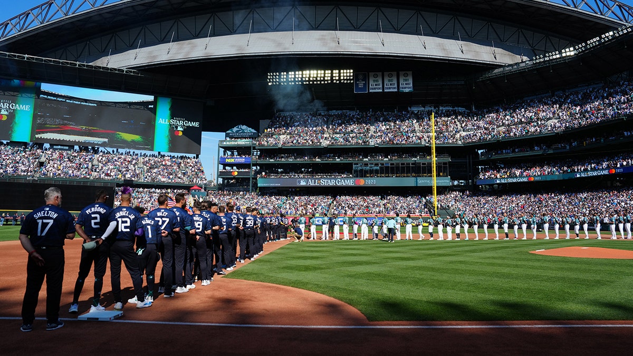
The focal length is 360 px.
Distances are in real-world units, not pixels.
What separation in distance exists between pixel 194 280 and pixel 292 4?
142ft

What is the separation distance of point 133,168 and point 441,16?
46157 millimetres

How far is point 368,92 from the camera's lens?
49750 mm

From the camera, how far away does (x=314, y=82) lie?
1900 inches

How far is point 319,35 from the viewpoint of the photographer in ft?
147

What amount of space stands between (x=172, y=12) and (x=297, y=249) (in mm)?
41630

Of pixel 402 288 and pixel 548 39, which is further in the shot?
pixel 548 39

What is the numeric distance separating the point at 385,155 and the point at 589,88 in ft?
88.9

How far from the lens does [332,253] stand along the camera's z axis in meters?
16.1

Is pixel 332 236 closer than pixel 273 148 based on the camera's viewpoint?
Yes

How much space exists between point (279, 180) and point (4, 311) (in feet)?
152

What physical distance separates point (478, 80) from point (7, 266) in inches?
1987

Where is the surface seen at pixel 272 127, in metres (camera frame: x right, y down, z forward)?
(-7.08, -8.06, 57.91)

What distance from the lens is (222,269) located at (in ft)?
35.4

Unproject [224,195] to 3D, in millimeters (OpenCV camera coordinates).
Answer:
(-13211, 2513, 51969)

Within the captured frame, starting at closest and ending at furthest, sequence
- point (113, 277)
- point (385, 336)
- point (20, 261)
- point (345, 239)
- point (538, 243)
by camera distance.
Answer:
point (385, 336)
point (113, 277)
point (20, 261)
point (538, 243)
point (345, 239)

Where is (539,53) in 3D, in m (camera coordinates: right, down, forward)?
(29.73, -16.57, 47.91)

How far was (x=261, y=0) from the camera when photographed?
44.8 meters

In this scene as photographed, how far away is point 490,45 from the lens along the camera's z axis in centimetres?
4666

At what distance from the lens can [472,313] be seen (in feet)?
20.0

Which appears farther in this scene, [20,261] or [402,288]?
[20,261]

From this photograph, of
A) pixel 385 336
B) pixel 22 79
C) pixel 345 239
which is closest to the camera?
pixel 385 336

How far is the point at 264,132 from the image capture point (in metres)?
58.4
